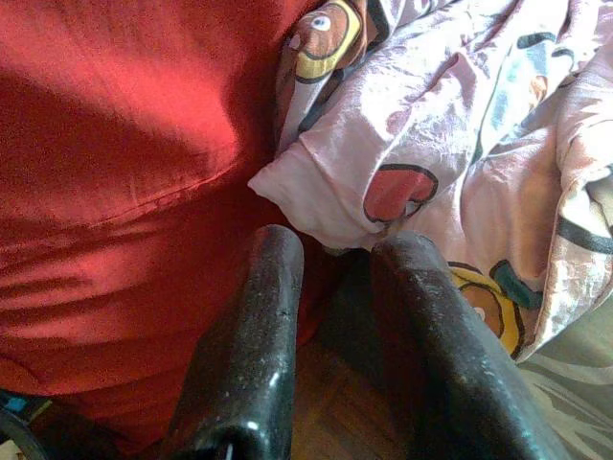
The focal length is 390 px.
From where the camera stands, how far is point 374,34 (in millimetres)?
269

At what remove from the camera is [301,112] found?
25.9 cm

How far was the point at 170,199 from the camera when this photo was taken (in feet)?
0.791

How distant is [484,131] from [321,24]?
0.143 metres

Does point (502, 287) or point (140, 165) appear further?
point (502, 287)

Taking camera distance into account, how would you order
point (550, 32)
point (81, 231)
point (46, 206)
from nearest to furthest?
1. point (46, 206)
2. point (81, 231)
3. point (550, 32)

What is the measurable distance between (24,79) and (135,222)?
5.00 inches

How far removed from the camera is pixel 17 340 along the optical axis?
255 mm

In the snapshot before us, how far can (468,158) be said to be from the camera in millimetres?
275

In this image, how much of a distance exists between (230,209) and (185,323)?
5.41 inches

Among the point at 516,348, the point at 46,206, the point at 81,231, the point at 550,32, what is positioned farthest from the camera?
the point at 550,32

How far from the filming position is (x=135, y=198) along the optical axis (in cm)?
21.6

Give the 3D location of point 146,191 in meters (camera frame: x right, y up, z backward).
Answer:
(-0.091, 0.022, -0.217)

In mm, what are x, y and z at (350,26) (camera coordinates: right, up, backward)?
(27, 129, -241)

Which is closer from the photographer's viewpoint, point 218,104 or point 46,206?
point 46,206

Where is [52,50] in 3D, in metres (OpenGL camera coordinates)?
(-0.080, 0.057, -0.120)

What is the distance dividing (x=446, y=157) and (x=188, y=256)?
0.681ft

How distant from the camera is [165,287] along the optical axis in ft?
1.021

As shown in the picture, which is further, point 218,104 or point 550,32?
point 550,32

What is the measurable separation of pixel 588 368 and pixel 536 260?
11.6 centimetres

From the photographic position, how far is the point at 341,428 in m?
0.602

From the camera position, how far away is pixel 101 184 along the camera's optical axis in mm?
188

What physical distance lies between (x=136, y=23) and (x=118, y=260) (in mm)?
163
